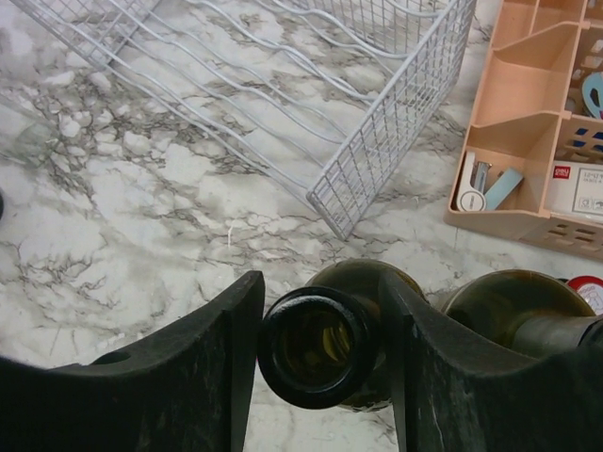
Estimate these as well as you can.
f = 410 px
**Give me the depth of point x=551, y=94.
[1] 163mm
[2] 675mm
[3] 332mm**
[3]

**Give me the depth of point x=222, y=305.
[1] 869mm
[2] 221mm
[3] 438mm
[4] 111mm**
[4]

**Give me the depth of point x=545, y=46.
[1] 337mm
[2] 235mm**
[1]

